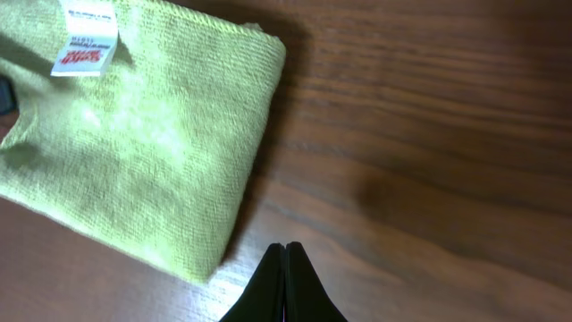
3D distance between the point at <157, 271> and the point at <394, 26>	18.3 cm
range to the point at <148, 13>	14.1 cm
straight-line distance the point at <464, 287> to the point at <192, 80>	15.7 cm
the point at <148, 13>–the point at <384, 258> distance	16.3 cm
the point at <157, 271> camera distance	16.5 cm
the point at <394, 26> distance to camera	14.1 cm
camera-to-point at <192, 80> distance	14.3 cm
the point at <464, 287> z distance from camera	12.6 cm
